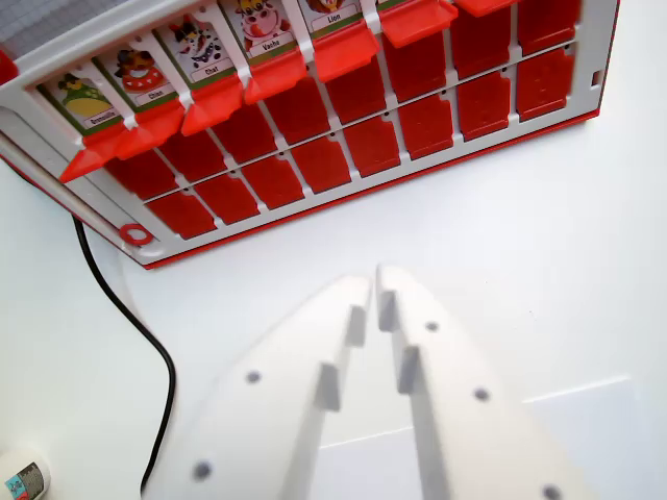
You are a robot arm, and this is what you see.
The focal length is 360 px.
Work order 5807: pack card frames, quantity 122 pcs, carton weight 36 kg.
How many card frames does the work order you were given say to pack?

The work order says to pack 122 pcs.

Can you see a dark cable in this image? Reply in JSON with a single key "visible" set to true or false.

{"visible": true}

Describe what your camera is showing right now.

Two white gripper fingers point at a white surface where a red and white game board with animal picture cards sits, with a black cable on the left.

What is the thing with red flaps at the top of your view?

A game board with picture cards

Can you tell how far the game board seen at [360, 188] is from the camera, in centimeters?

22.8 cm

